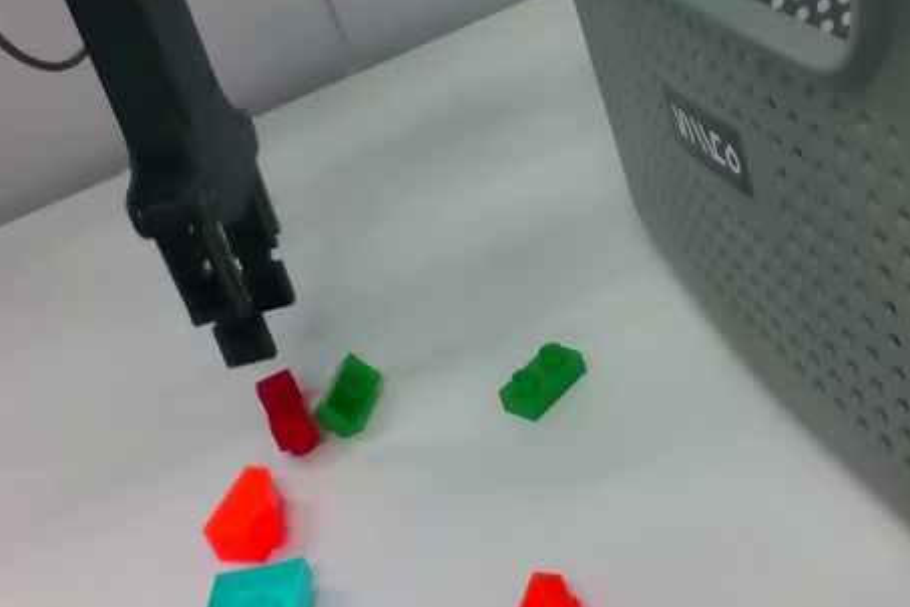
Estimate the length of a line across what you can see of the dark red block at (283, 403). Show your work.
Physical size: about 3.4 cm
Edges: (272, 374), (304, 455)
Size in the image = sqrt((304 - 272)^2 + (455 - 374)^2) = 87 px
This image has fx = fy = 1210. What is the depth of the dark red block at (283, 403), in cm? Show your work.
Depth = focal length * physical size / size in the image = 1210 * 3.4 / 87 = 47.3 cm
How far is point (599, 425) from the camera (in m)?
0.43
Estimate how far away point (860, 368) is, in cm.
32.4
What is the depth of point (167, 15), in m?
0.40
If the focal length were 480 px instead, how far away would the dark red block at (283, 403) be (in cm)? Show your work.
Depth = focal length * physical size / size in the image = 480 * 3.4 / 87 = 18.8 cm
